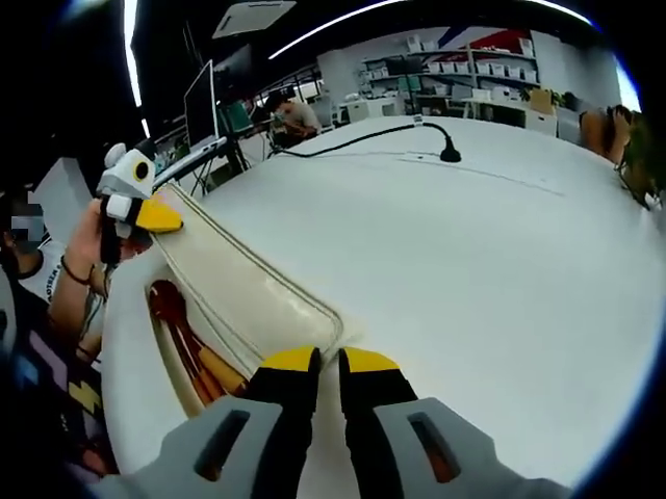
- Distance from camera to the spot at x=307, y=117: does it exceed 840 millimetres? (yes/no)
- yes
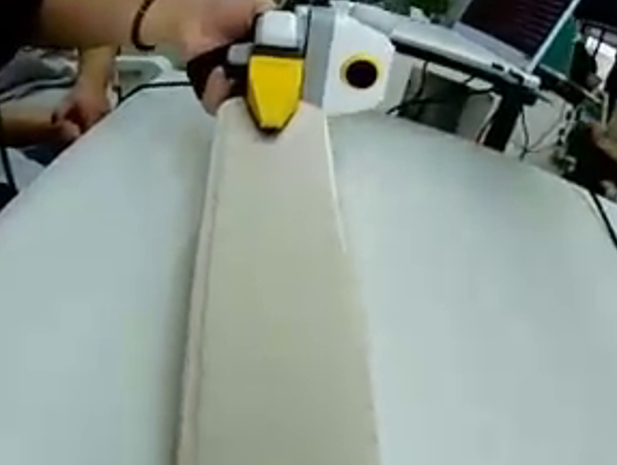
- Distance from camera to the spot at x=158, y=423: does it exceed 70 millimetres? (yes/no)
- yes
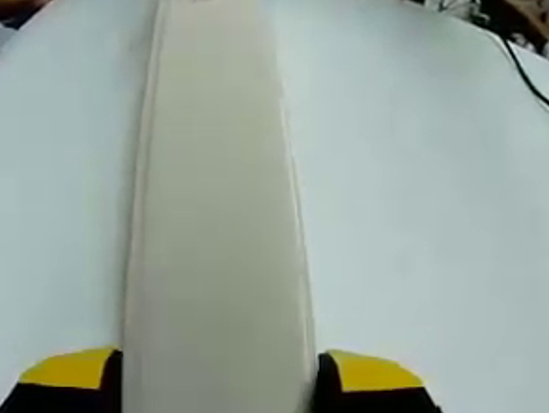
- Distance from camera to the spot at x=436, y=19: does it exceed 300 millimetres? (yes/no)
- yes
